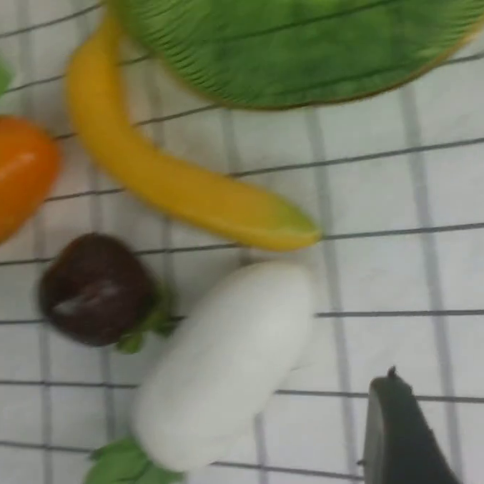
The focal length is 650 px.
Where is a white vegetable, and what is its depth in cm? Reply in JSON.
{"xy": [238, 342], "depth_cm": 30.5}
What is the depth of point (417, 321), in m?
0.315
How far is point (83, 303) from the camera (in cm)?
33.4
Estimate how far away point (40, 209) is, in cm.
40.6
